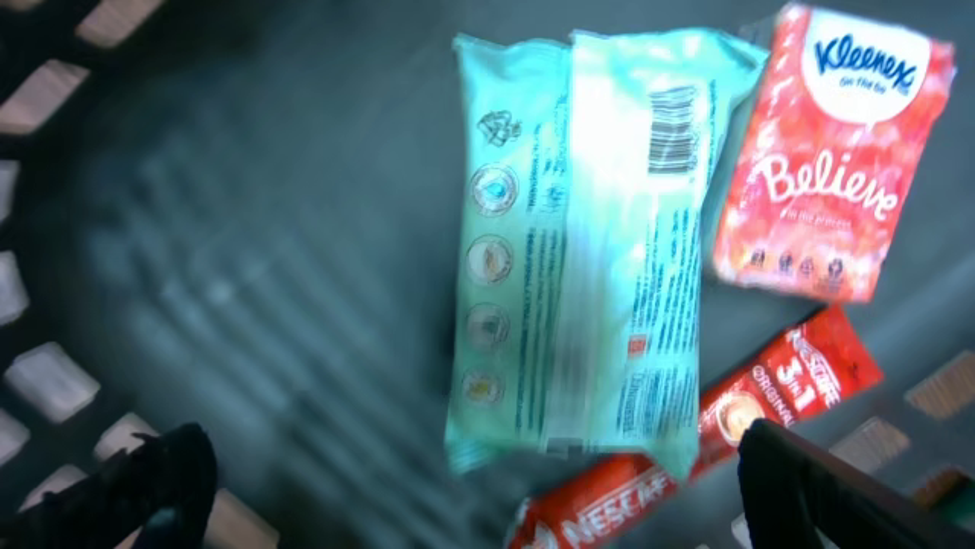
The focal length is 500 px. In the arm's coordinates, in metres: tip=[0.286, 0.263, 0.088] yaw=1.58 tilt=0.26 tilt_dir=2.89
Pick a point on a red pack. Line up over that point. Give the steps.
Red pack: pixel (855, 89)
Spot straight below the gripper: (473, 356)
Gap right in the image ≈ 0.099 m
Gap up in the image ≈ 0.075 m
Image right, in the arm's axes = (cos(yaw), sin(yaw)) = (cos(1.58), sin(1.58)) = (-0.009, 1.000)
Image up, in the arm's axes = (-sin(yaw), cos(yaw)) = (-1.000, -0.009)
Move = gap right · image right + gap up · image up = 0.099 · (-0.009, 1.000) + 0.075 · (-1.000, -0.009) = (-0.076, 0.098) m
Goal = tip + move = (0.286, 0.263) + (-0.076, 0.098) = (0.210, 0.361) m
Distance to move = √((-0.076)² + 0.098²) = 0.124 m
Lined up before the move (within 0.02 m)? 0.124 ≥ 0.02, so no
